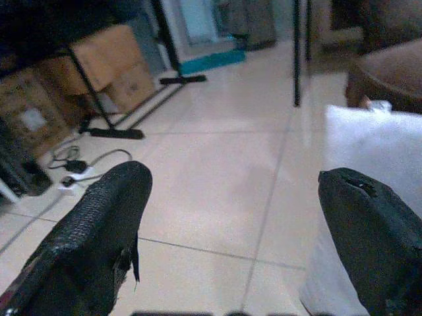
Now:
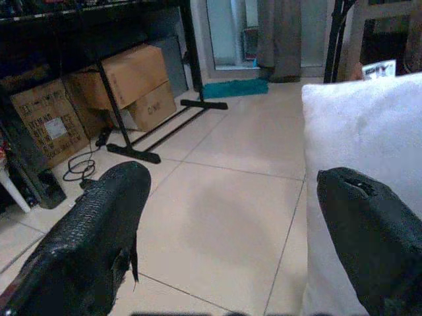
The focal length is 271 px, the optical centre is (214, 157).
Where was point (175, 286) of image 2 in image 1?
[168, 242]
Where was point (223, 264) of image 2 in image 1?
[215, 216]
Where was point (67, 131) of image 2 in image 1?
[46, 121]
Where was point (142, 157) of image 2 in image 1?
[126, 135]
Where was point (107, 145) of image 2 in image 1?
[89, 130]
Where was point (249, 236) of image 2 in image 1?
[238, 187]
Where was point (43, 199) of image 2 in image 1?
[30, 188]
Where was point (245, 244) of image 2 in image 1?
[234, 195]
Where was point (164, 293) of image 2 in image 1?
[159, 251]
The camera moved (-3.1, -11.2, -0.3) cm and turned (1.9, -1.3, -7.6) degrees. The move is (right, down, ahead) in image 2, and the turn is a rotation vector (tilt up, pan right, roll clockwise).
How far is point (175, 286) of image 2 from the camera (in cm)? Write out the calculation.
In image 1: (168, 242)
Lens distortion: small
Without the rotation = (168, 242) rotated by (-1.9, 1.3, 7.6) degrees = (162, 245)
Disparity in y = 245 − 286 = -41 px
Pixels from centre = 245 − 157 = 88 px
Depth = (focal length × move down − pixels from centre × move ahead) ÷ disparity = (271 × (-11.2) − 88 × (-0.3)) ÷ (-41) = (-3035.2 − (-26.4)) ÷ (-41) = -3008.8 ÷ (-41) = 73.4 cm
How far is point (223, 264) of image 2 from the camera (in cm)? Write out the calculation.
In image 1: (215, 216)
Lens distortion: small
Without the rotation = (215, 216) rotated by (-1.9, 1.3, 7.6) degrees = (213, 225)
Disparity in y = 225 − 264 = -39 px
Pixels from centre = 225 − 157 = 68 px
Depth = (focal length × move down − pixels from centre × move ahead) ÷ disparity = (271 × (-11.2) − 68 × (-0.3)) ÷ (-39) = (-3035.2 − (-20.4)) ÷ (-39) = -3014.8 ÷ (-39) = 77.3 cm
